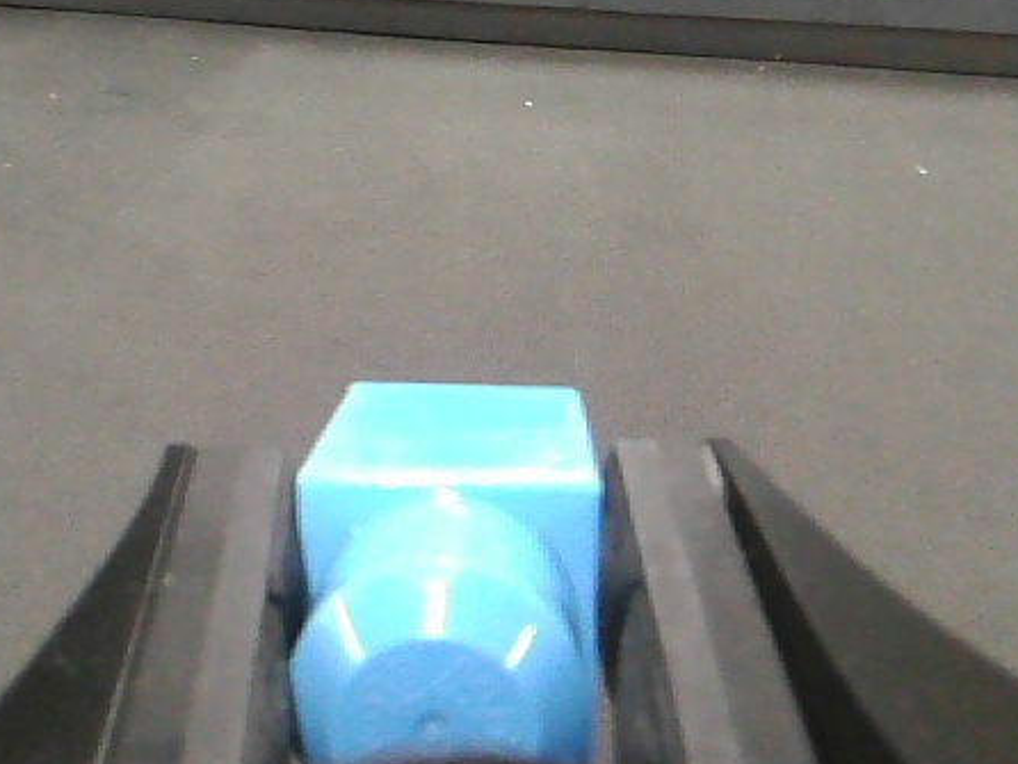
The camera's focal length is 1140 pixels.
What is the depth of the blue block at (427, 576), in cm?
10.6
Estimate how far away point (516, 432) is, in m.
0.118
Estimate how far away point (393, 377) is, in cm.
65.4
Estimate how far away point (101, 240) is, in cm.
78.3
